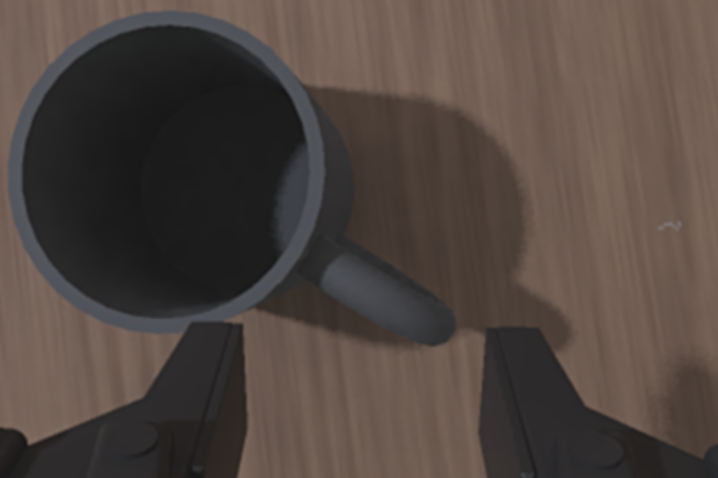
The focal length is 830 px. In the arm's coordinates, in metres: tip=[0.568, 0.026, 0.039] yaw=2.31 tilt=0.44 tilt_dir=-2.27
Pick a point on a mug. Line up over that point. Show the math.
Mug: pixel (193, 184)
Spot straight below the gripper: (385, 317)
Offset right in the image ≈ -0.059 m
Offset up in the image ≈ 0.031 m
Image right, in the arm's axes = (cos(yaw), sin(yaw)) = (cos(2.31), sin(2.31)) = (-0.674, 0.739)
Image up, in the arm's axes = (-sin(yaw), cos(yaw)) = (-0.739, -0.674)
Move = offset right × image right + offset up × image up = -0.059 × (-0.674, 0.739) + 0.031 × (-0.739, -0.674) = (0.017, -0.064) m
Goal = tip + move = (0.568, 0.026) + (0.017, -0.064) = (0.585, -0.038) m
Distance to move = √(0.017² + (-0.064)²) = 0.066 m
Lined up already (within 0.02 m)? 0.066 ≥ 0.02, so no
